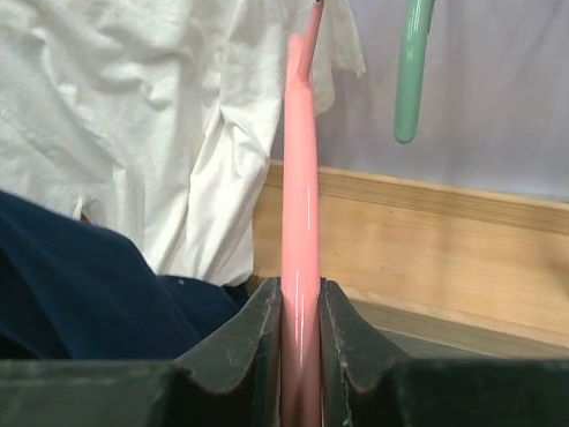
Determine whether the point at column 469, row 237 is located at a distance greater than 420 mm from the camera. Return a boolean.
true

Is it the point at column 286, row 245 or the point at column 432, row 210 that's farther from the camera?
the point at column 432, row 210

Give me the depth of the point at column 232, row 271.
roughly 530 mm

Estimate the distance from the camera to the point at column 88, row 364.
roughly 35 mm

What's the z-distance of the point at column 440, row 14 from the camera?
roughly 585 mm

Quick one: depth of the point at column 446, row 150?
roughly 714 mm

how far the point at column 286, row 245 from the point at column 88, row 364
roughly 98 mm

